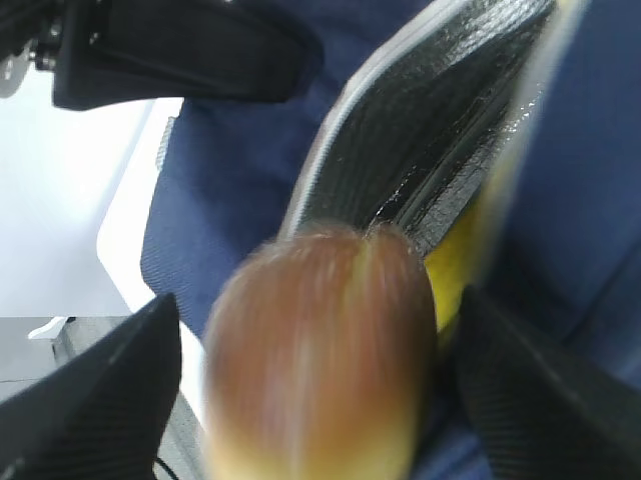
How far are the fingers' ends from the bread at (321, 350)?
Something like 0.021 m.
